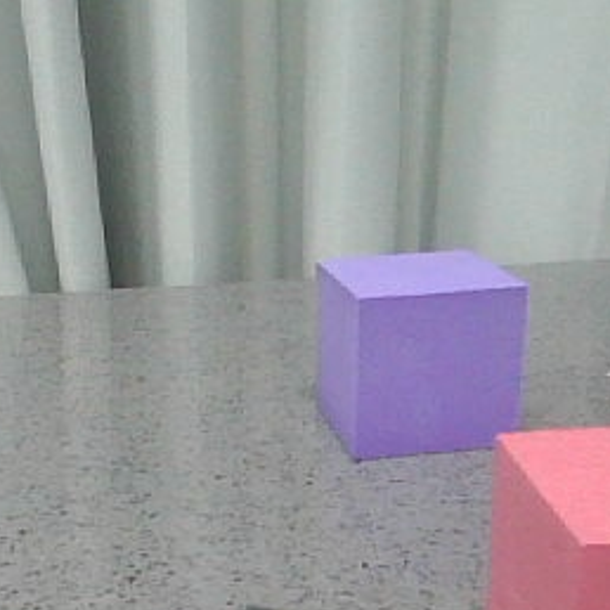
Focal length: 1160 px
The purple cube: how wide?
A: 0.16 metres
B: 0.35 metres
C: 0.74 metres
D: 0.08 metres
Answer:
D
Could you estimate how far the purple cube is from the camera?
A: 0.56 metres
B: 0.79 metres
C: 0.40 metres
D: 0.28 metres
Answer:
C
